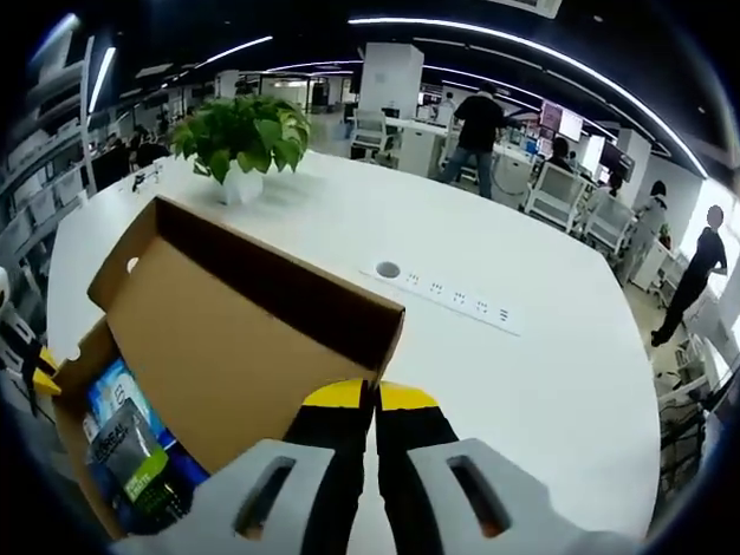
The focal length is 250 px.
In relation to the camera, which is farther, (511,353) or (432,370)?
(511,353)

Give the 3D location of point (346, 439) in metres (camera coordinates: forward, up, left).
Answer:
(0.063, -0.049, 0.007)

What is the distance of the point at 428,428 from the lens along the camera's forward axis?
0.068 metres

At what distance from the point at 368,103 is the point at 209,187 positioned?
16.901ft

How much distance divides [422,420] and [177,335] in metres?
0.188

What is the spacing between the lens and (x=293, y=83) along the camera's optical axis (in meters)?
4.734

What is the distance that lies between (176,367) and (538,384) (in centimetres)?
41.7

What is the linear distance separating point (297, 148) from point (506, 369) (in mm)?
615

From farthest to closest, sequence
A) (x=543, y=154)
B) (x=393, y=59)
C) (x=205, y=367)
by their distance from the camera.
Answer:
(x=393, y=59) > (x=543, y=154) > (x=205, y=367)

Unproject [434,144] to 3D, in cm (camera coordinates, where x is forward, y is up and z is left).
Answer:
(258.7, 157.4, -76.8)

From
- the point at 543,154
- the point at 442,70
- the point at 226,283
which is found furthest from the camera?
the point at 442,70

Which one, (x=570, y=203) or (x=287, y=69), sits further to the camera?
(x=287, y=69)

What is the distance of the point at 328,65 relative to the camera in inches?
173.79

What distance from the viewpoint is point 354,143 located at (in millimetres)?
3033

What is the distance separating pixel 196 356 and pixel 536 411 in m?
0.378

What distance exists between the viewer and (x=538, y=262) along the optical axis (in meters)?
0.516

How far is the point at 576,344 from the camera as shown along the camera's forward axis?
12.82 inches

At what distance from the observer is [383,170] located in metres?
0.884

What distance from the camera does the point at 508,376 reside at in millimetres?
283

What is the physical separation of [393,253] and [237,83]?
285.67 inches

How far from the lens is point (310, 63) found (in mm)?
4438

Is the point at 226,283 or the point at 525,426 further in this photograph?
the point at 525,426

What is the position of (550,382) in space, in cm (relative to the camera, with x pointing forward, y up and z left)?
(27.2, -15.6, -26.5)
